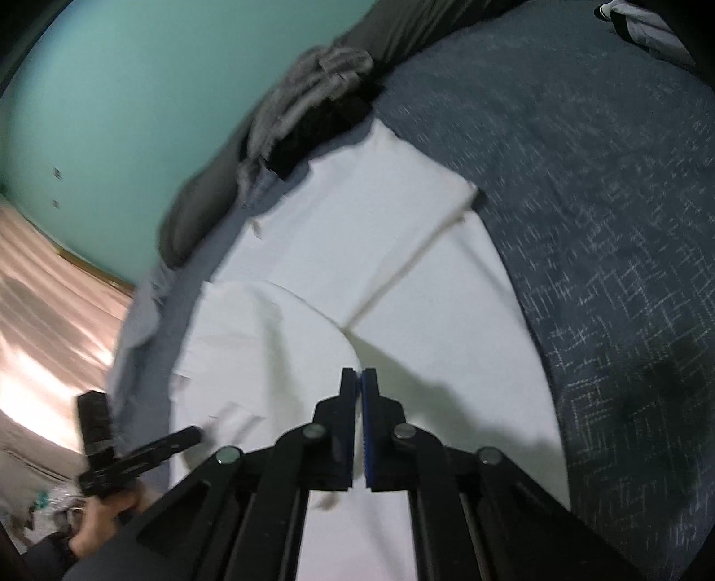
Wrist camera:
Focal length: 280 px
Along the camera's viewing axis, the big white cotton T-shirt at (339, 249) is 247 millimeters out.
For the surface at (319, 450) versus the surface at (437, 362), the deeper object is the surface at (437, 362).
From the viewpoint of this photo, the surface at (467, 316) is 140 millimeters away.
The camera is separated from the surface at (328, 143) by 519 millimeters.
Comparing how far the surface at (494, 455) and the surface at (337, 224) are from the camera, the nearer is the surface at (494, 455).
